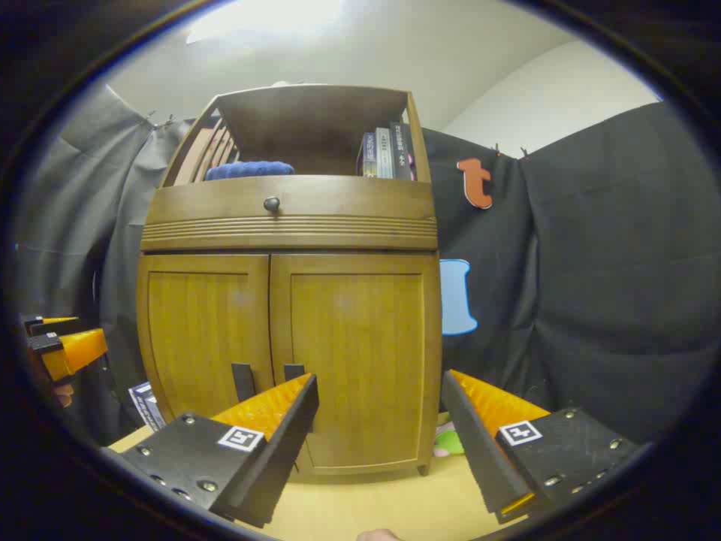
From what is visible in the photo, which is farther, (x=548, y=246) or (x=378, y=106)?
(x=548, y=246)

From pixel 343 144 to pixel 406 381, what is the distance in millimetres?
851

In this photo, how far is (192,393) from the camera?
0.970 feet

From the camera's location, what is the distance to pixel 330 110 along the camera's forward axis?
60.4 cm

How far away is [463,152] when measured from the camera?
0.959 meters

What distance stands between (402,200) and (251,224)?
257 millimetres

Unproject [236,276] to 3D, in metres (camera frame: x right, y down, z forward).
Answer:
(-0.195, 0.009, 0.344)

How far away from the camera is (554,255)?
0.804 meters

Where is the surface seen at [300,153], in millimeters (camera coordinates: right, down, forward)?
(-230, -490, 779)

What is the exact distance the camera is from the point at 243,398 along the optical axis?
0.284 metres

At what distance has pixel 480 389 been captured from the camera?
4.11 inches

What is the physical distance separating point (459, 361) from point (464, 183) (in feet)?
2.732

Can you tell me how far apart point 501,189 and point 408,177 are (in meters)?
0.766

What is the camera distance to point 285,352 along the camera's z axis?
1.101 ft

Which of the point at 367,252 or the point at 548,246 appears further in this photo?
the point at 548,246

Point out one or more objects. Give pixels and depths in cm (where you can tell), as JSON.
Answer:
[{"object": "blue towel", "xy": [250, 169], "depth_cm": 39.4}, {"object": "counter", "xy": [375, 503]}]

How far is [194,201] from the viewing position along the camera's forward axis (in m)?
0.337
